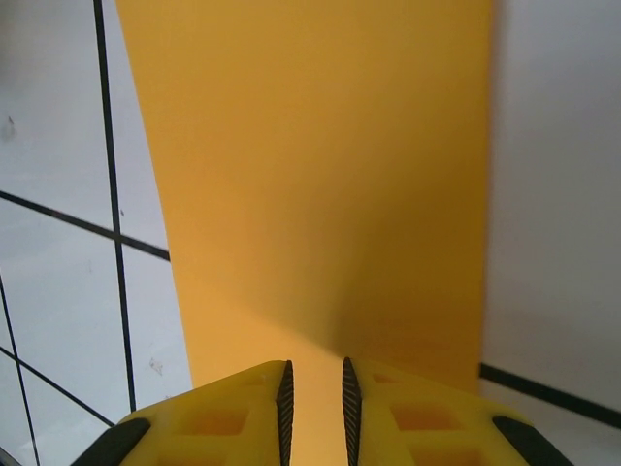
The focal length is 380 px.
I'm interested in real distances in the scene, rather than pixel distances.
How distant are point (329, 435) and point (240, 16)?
11.8 cm

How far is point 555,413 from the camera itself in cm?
8.1

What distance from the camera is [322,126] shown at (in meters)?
0.087

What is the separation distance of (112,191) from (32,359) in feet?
0.449

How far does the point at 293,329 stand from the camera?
0.111 m

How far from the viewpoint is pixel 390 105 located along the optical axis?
7.9 cm

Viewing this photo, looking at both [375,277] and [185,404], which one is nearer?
[185,404]

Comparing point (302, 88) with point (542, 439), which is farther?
point (302, 88)

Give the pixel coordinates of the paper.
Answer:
(321, 175)

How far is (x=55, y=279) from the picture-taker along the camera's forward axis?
0.170 m

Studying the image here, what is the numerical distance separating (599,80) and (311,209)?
6.0cm

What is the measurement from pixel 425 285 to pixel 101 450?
0.223 ft

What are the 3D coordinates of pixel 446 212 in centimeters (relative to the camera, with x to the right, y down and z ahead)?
(2.9, -0.5, 8.0)

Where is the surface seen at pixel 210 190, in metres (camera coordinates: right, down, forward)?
(-0.029, -0.013, 0.110)

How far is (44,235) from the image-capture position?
16.4 cm

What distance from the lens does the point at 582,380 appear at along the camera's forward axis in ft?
0.252

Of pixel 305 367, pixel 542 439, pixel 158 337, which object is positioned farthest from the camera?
pixel 158 337

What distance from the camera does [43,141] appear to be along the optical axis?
0.146m
